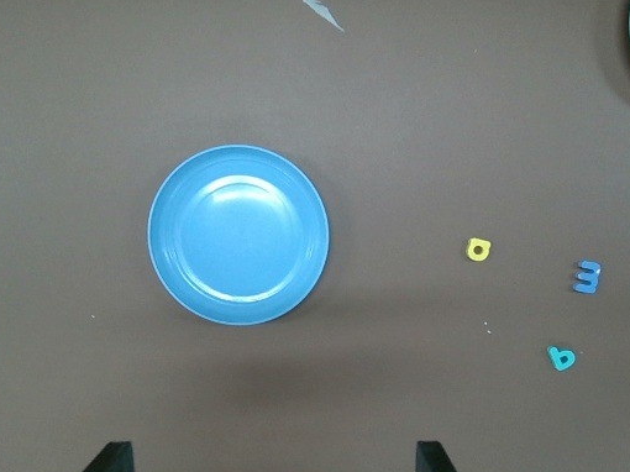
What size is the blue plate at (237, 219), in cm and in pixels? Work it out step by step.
True size: about 19.7 cm
Edges: (238, 145), (238, 324)
Size in pixels = 324 - 145 = 179 px
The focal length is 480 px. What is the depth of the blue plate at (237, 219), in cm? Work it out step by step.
Distance from the camera = focal length * true size / size in pixels = 480 * 19.7 / 179 = 52.8 cm
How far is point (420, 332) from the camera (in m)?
0.57
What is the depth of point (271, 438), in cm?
58.1
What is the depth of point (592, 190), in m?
0.55
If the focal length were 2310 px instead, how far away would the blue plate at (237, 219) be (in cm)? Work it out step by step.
Distance from the camera = focal length * true size / size in pixels = 2310 * 19.7 / 179 = 254.2 cm
